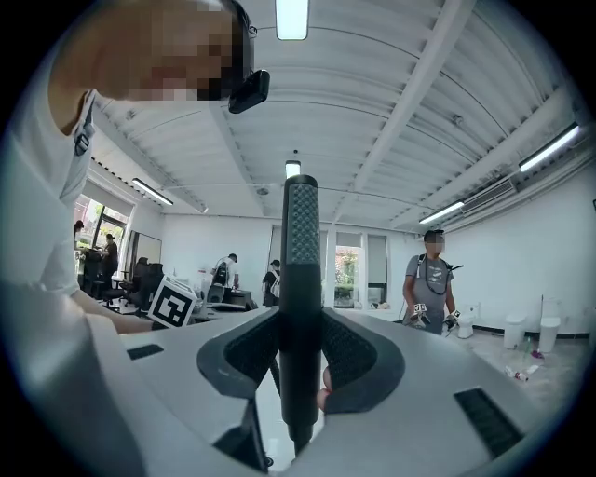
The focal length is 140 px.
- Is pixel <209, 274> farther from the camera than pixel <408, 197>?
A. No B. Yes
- B. Yes
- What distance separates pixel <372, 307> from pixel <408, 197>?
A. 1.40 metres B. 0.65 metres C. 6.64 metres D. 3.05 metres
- D. 3.05 metres
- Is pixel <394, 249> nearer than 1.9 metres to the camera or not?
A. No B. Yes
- A. No
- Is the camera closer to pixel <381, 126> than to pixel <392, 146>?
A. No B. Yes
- B. Yes
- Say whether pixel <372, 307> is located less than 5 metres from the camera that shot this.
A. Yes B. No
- A. Yes
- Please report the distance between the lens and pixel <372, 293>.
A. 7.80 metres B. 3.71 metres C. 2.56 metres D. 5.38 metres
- B. 3.71 metres
